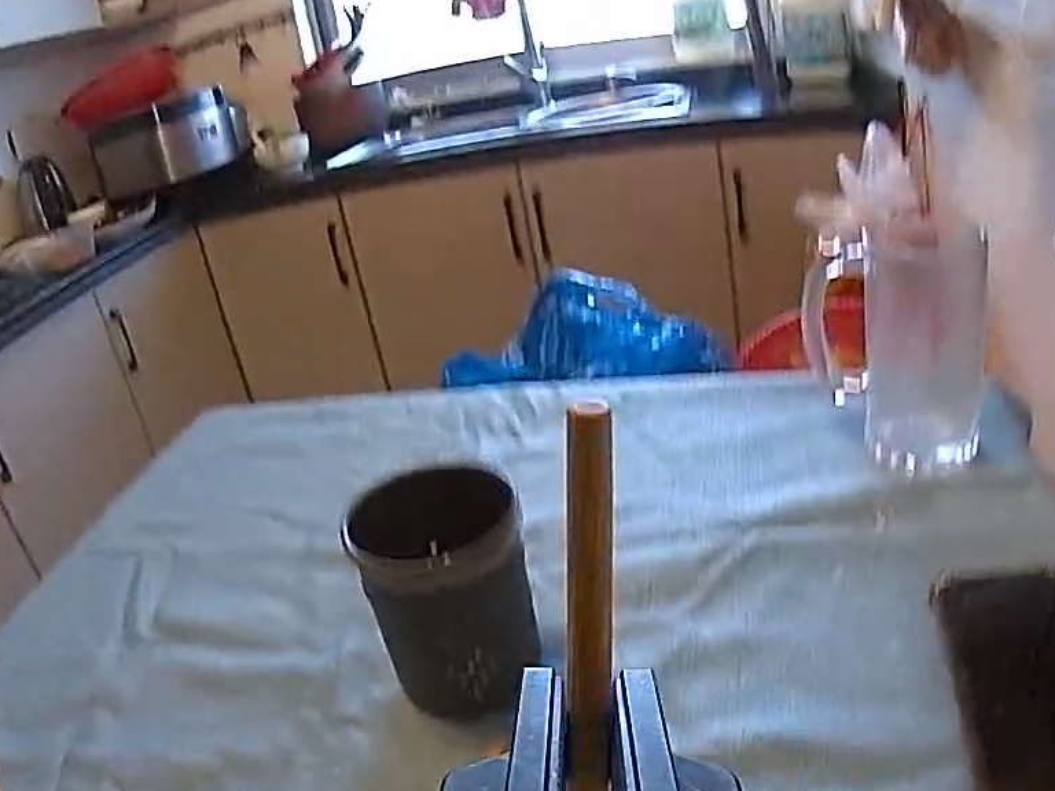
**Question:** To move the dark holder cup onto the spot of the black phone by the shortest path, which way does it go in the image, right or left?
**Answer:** right

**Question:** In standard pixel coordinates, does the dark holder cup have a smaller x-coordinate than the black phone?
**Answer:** yes

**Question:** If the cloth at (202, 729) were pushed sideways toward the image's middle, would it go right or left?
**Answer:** right

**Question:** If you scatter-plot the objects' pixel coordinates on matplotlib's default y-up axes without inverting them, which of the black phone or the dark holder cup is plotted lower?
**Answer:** the dark holder cup

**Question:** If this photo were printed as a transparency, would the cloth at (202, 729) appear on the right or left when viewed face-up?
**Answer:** left

